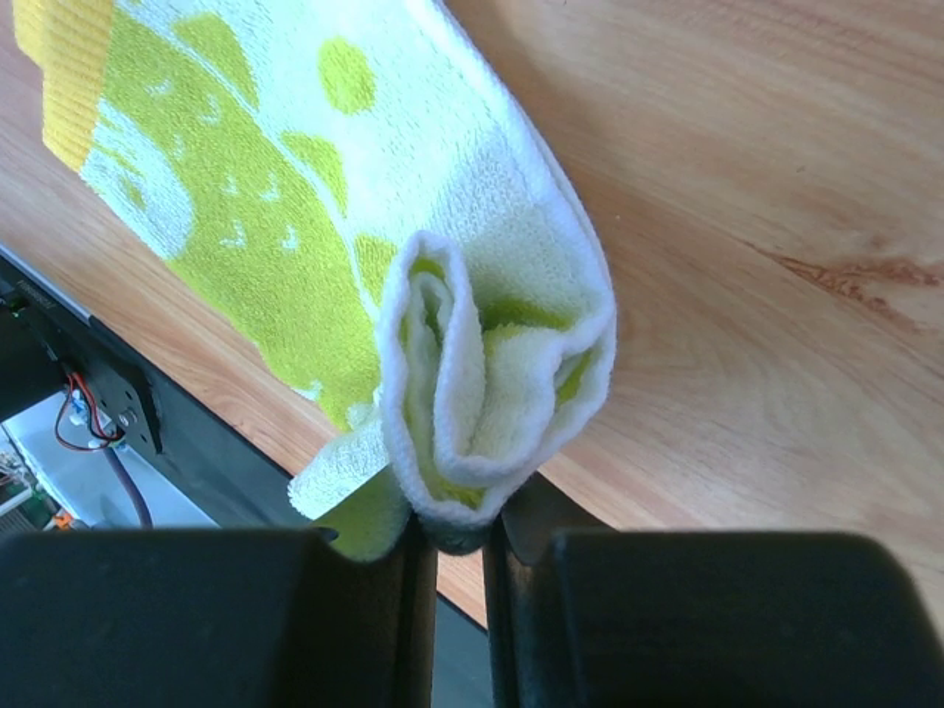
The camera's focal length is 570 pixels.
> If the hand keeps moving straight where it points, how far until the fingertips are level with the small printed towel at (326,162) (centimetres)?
3.5
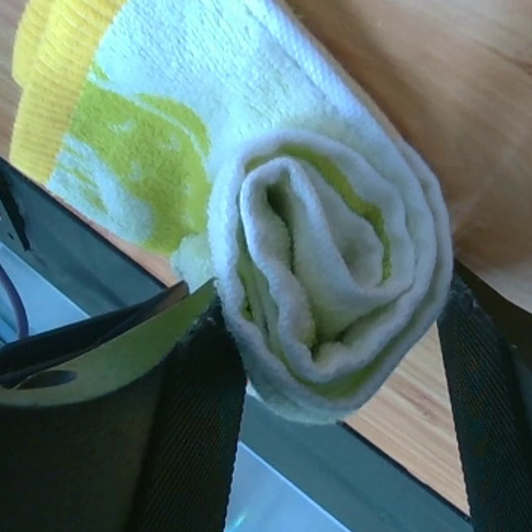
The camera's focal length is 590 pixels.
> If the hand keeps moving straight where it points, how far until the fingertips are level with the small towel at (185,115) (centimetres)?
2.4
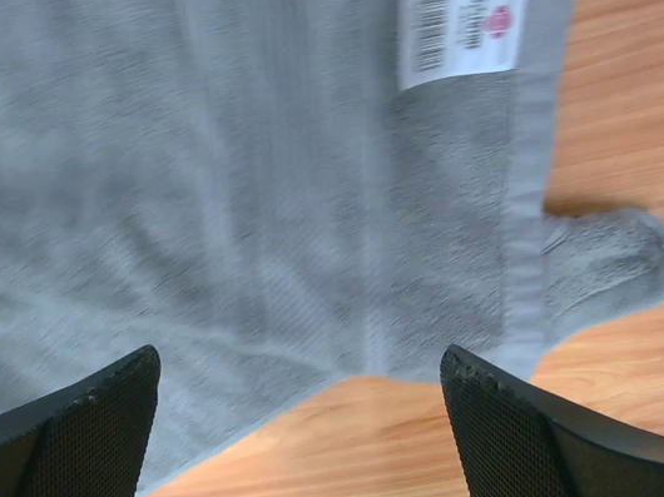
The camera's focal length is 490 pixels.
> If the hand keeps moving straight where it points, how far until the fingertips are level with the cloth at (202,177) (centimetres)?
8.1
